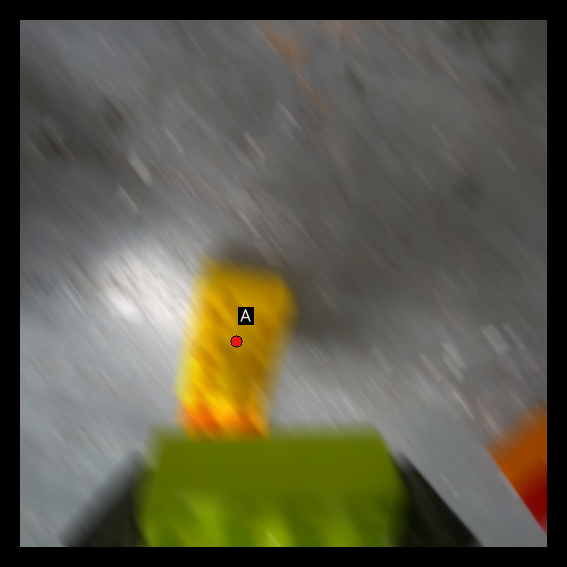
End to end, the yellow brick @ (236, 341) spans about 5.0 cm.
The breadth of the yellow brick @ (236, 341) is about 3.1 cm.
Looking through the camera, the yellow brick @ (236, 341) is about 12.1 cm away.
